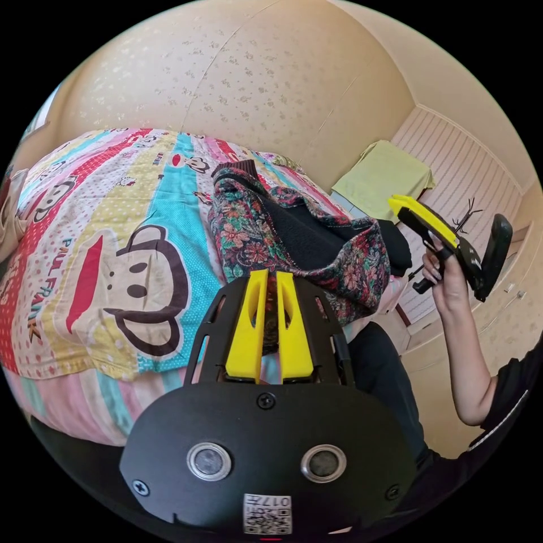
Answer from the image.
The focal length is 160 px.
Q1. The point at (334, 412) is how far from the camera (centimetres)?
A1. about 4.1 centimetres

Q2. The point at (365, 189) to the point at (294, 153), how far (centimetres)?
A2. about 111.8 centimetres

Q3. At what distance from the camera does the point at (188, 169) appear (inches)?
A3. about 17.8 inches

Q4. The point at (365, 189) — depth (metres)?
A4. about 1.856 metres

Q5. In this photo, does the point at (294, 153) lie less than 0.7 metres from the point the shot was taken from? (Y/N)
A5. N

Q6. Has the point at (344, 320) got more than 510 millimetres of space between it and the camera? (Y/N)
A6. N

